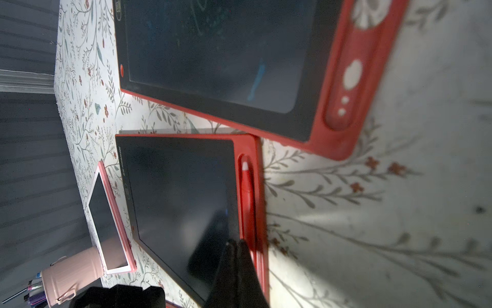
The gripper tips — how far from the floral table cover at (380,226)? 6.6cm
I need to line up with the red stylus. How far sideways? Right 0.4cm
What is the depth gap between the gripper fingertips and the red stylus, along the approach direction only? 1.3cm
